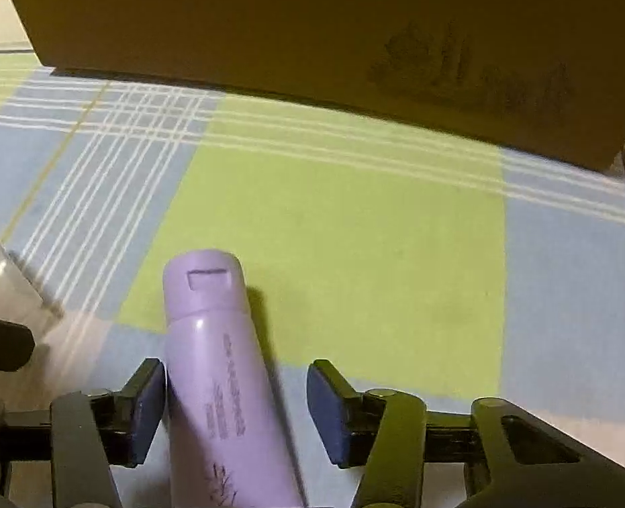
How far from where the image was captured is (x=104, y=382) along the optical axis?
17.3cm

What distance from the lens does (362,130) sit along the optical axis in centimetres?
24.4

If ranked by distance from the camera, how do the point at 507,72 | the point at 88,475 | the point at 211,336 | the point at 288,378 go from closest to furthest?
the point at 88,475, the point at 211,336, the point at 288,378, the point at 507,72

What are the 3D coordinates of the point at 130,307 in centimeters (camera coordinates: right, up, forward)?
(-7.3, -2.2, 19.2)

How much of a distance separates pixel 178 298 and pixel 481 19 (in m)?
0.16

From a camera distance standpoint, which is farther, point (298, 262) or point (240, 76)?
point (240, 76)

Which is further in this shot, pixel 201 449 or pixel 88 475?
pixel 201 449

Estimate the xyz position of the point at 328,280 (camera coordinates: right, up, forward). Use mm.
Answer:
(6, -10, 199)

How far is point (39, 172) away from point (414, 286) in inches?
7.66

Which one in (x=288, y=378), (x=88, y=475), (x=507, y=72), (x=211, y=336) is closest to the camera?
(x=88, y=475)

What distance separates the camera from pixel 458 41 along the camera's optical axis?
0.20 m

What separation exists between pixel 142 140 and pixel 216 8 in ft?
0.26

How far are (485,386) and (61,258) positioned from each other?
18.4 cm

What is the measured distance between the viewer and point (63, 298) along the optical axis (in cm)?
19.3

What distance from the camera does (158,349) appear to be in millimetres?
182

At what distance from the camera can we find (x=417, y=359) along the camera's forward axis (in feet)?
0.59

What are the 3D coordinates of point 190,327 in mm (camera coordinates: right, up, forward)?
(-34, -21, 137)

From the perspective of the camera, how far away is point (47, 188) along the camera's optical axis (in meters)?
0.23

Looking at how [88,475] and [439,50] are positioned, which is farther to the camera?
[439,50]

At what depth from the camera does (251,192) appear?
0.22 m

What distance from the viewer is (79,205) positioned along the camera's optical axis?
0.22m

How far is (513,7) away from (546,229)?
9.8cm

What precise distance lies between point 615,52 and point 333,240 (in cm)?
14.9
